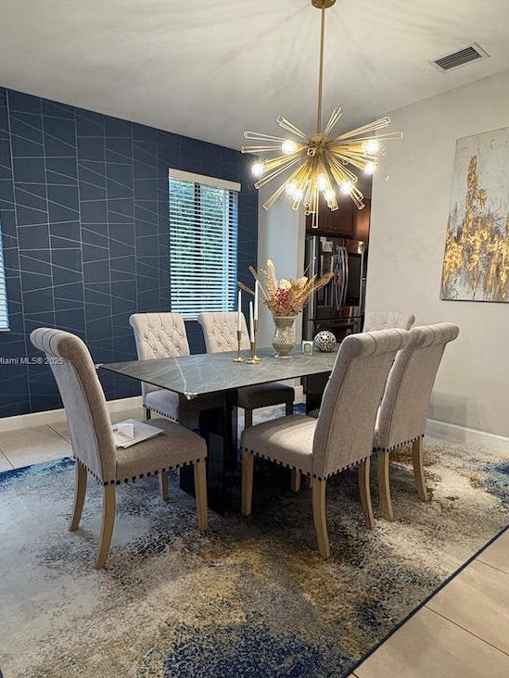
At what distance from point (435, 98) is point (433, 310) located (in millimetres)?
1713

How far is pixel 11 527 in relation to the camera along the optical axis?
83.0 inches

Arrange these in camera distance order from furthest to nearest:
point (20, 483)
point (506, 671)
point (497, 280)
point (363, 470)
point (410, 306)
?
point (410, 306) > point (497, 280) > point (20, 483) > point (363, 470) > point (506, 671)

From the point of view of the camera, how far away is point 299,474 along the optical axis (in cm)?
263

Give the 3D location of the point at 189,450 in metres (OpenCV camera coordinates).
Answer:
(-0.32, 0.54, 2.02)

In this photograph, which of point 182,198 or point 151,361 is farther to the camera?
point 182,198

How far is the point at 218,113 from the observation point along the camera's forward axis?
12.8 feet

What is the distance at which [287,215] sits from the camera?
504 centimetres

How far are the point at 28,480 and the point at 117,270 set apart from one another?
2.19 metres

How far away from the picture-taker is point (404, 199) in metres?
3.88

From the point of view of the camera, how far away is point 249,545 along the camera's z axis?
1998 mm

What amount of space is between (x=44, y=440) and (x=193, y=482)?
164 cm

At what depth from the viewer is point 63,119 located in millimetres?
3724

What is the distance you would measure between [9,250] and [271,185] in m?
3.06

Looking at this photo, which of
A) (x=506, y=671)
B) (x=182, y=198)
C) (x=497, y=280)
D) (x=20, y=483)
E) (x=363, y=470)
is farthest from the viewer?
(x=182, y=198)

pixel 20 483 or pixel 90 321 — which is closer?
pixel 20 483

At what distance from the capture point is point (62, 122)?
372 centimetres

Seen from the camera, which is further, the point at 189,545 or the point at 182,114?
the point at 182,114

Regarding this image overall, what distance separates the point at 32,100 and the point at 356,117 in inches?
109

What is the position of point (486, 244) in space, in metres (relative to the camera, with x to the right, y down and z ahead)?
(1.77, -0.72, 3.37)

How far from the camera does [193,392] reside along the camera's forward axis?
186cm

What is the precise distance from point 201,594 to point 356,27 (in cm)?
315

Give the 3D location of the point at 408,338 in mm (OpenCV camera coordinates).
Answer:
(685, 1, 1924)
